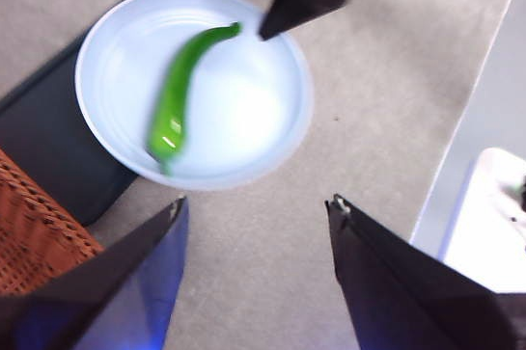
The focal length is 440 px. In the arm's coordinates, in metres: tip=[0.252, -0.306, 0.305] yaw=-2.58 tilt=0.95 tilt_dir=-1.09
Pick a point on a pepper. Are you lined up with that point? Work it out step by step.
Pepper: pixel (166, 117)
Where the gripper would land if it went straight down: (221, 343)
Gap right in the picture ≈ -0.066 m
Gap up in the picture ≈ 0.193 m
Picture right, in the arm's axes = (cos(yaw), sin(yaw)) = (cos(-2.58), sin(-2.58)) = (-0.846, -0.533)
Picture up, in the arm's axes = (-sin(yaw), cos(yaw)) = (0.533, -0.846)
Move = gap right × picture right + gap up × picture up = -0.066 × (-0.846, -0.533) + 0.193 × (0.533, -0.846) = (0.159, -0.128) m
Goal = tip + move = (0.252, -0.306) + (0.159, -0.128) = (0.411, -0.434) m
Length of the move = √(0.159² + (-0.128)²) = 0.204 m
Lined up (within 0.02 m)? 0.204 ≥ 0.02, so no
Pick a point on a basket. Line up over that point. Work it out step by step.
Basket: pixel (12, 239)
Where the gripper would land if it went straight down: (221, 343)
Gap right in the picture ≈ -0.187 m
Gap up in the picture ≈ 0.076 m
Picture right, in the arm's axes = (cos(yaw), sin(yaw)) = (cos(-2.58), sin(-2.58)) = (-0.846, -0.533)
Picture up, in the arm's axes = (-sin(yaw), cos(yaw)) = (0.533, -0.846)
Move = gap right × picture right + gap up × picture up = -0.187 × (-0.846, -0.533) + 0.076 × (0.533, -0.846) = (0.199, 0.035) m
Goal = tip + move = (0.252, -0.306) + (0.199, 0.035) = (0.451, -0.271) m
Length of the move = √(0.199² + 0.035²) = 0.202 m
Lined up to begin with (within 0.02 m)? 0.202 ≥ 0.02, so no
